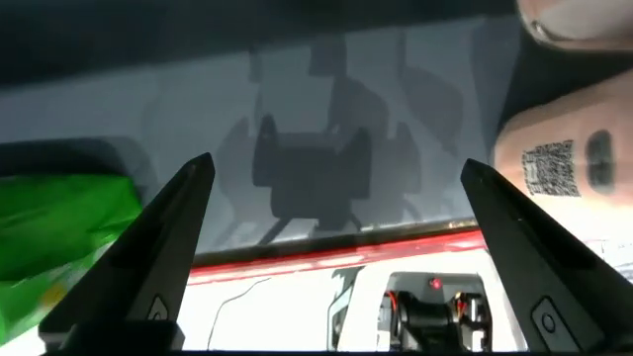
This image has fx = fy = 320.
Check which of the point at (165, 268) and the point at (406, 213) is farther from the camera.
point at (406, 213)
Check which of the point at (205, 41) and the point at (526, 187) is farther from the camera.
point at (205, 41)
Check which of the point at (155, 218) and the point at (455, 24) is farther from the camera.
point at (455, 24)
